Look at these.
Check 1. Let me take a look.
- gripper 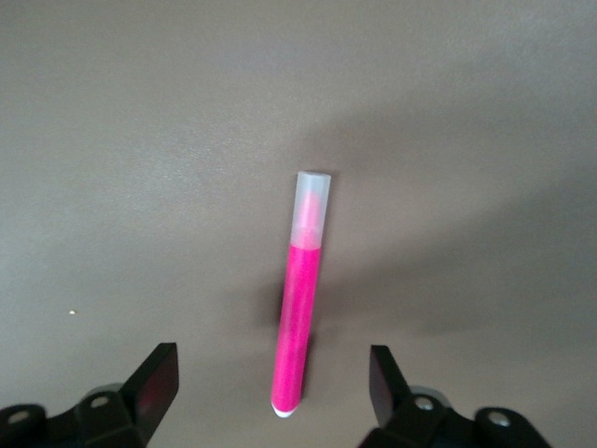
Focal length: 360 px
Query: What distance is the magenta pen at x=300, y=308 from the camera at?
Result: Roughly 179 millimeters from the viewpoint.
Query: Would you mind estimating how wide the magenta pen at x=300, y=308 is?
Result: I'd estimate 15 millimeters.
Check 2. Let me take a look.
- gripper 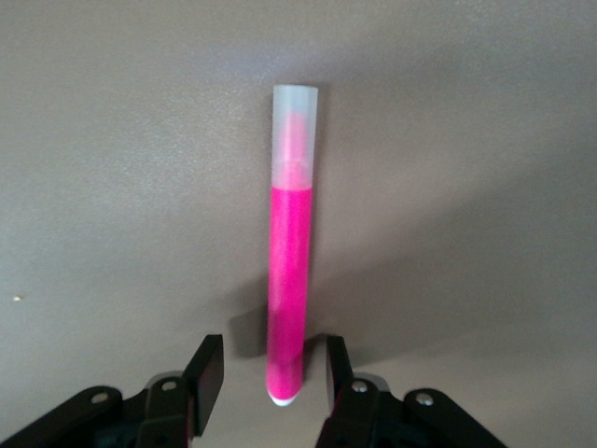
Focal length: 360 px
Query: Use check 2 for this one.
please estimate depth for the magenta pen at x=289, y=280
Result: Estimated at 139 millimeters.
